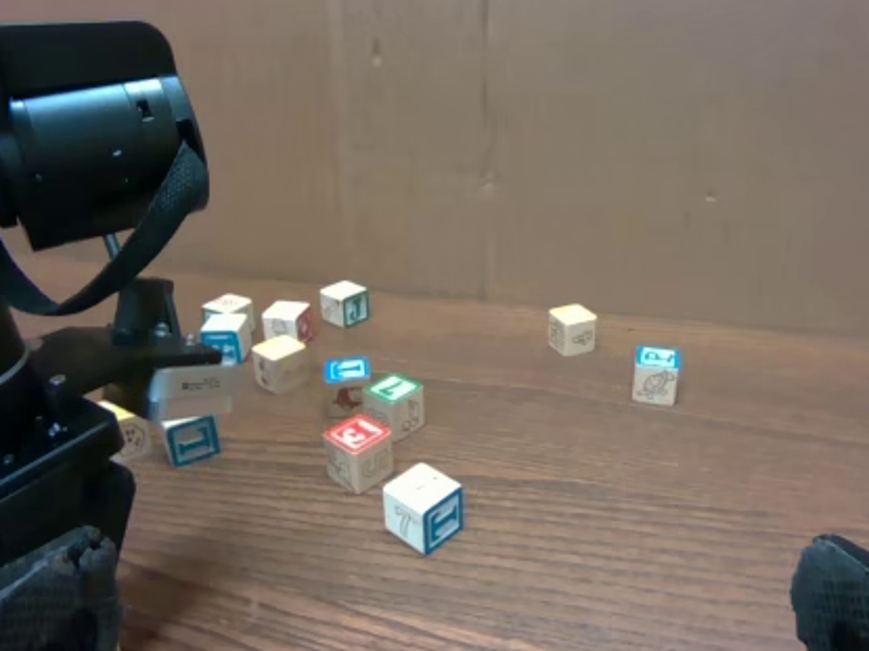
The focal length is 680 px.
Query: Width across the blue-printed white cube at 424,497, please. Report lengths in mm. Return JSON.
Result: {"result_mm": 44}
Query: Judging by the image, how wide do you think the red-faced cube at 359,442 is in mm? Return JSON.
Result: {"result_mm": 37}
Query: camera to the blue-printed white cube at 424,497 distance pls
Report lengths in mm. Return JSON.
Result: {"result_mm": 351}
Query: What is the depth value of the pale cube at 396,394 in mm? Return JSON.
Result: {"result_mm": 442}
